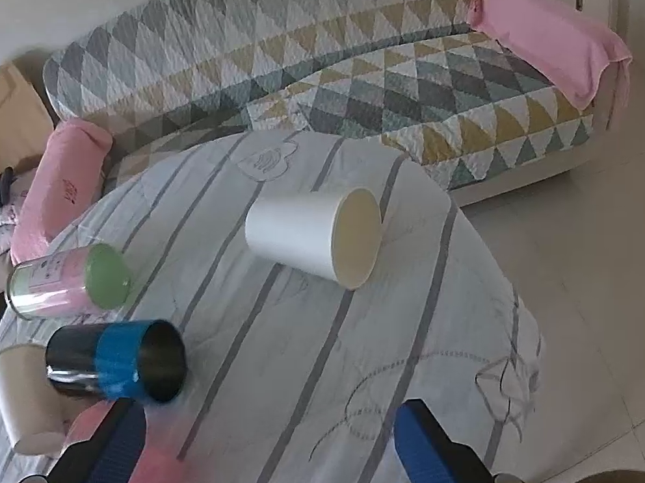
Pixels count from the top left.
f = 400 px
Prompt: Where would you grab the black-and-blue metal cup at (136,359), its left or right side, to pull it out toward the nearest side edge of the image?
Response: left

Prompt: Which way should a wrist camera swing, left or right, to re-center its view from the white paper cup at (324,234) to the black-and-blue metal cup at (136,359)?
Response: left

